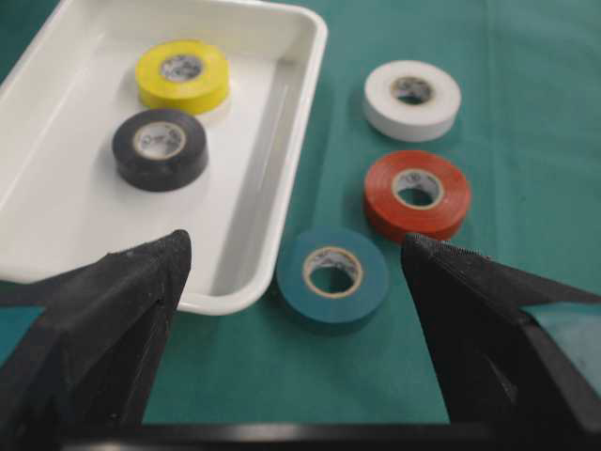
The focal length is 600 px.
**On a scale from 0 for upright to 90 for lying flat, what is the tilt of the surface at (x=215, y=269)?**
Approximately 89 deg.

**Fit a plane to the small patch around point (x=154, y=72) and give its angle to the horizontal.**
Approximately 3 deg.

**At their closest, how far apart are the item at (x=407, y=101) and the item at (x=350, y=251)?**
Approximately 109 mm.

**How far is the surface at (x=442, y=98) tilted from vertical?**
Approximately 87 deg.

